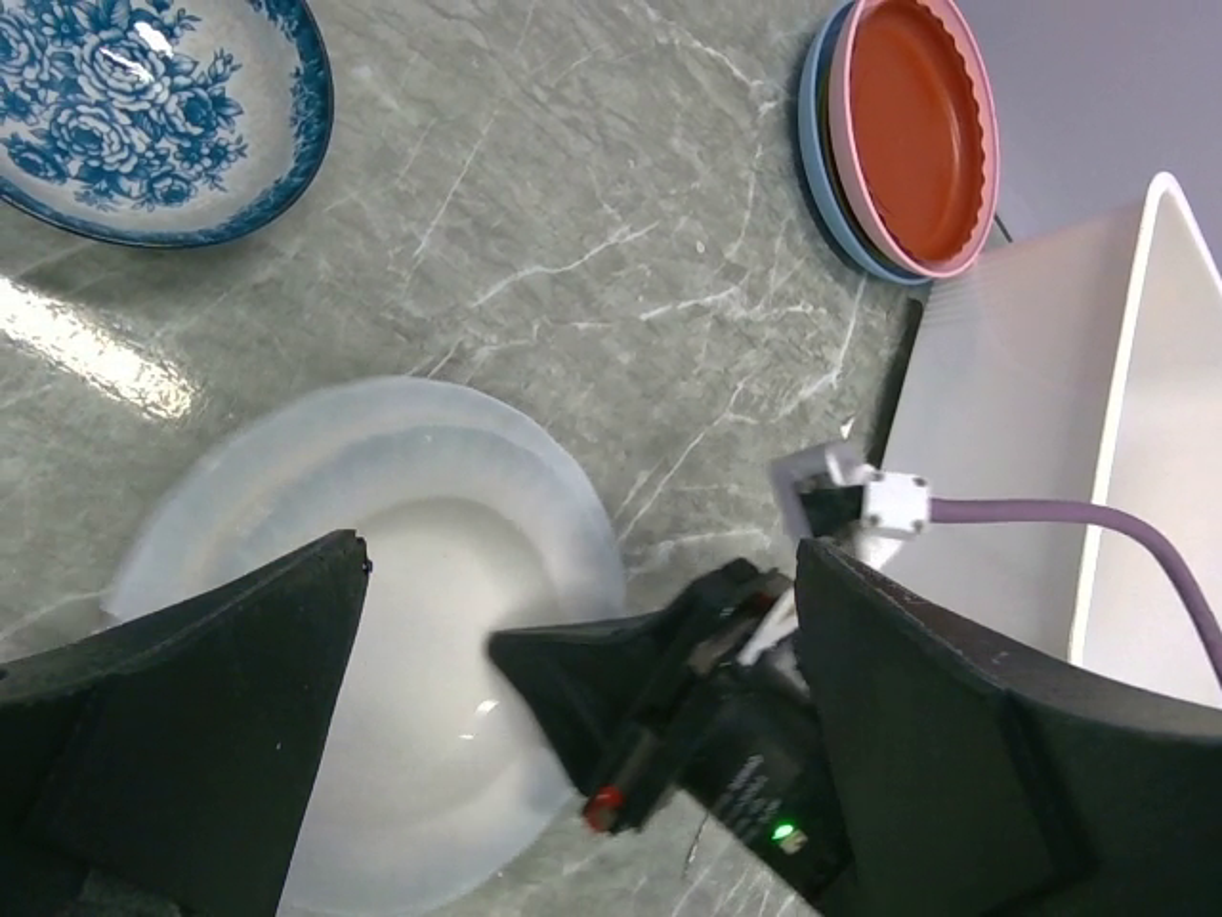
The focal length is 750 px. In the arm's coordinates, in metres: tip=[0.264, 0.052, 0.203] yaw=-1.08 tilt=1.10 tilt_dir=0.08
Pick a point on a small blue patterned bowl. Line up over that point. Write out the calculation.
Small blue patterned bowl: at (167, 123)
Going straight down, the gripper lands at: (299, 532)
Offset right in the image ≈ -0.056 m
Offset up in the image ≈ 0.148 m
Image right, in the arm's axes = (cos(yaw), sin(yaw)) = (cos(-1.08), sin(-1.08)) = (0.471, -0.882)
Image up, in the arm's axes = (-sin(yaw), cos(yaw)) = (0.882, 0.471)
Move = offset right × image right + offset up × image up = -0.056 × (0.471, -0.882) + 0.148 × (0.882, 0.471) = (0.104, 0.119) m
New position = tip + move = (0.264, 0.052) + (0.104, 0.119) = (0.368, 0.171) m
Length of the move = √(0.104² + 0.119²) = 0.158 m
Lined up before moving (within 0.02 m)? 0.158 ≥ 0.02, so no
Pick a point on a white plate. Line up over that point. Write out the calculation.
White plate: at (485, 526)
Going straight down, the gripper lands at: (299, 532)
Offset right in the image ≈ 0.070 m
Offset up in the image ≈ 0.003 m
Image right, in the arm's axes = (cos(yaw), sin(yaw)) = (cos(-1.08), sin(-1.08)) = (0.471, -0.882)
Image up, in the arm's axes = (-sin(yaw), cos(yaw)) = (0.882, 0.471)
Move = offset right × image right + offset up × image up = 0.070 × (0.471, -0.882) + 0.003 × (0.882, 0.471) = (0.036, -0.060) m
New position = tip + move = (0.264, 0.052) + (0.036, -0.060) = (0.300, -0.008) m
Length of the move = √(0.036² + (-0.060)²) = 0.070 m
Lined up before moving (within 0.02 m)? 0.070 ≥ 0.02, so no
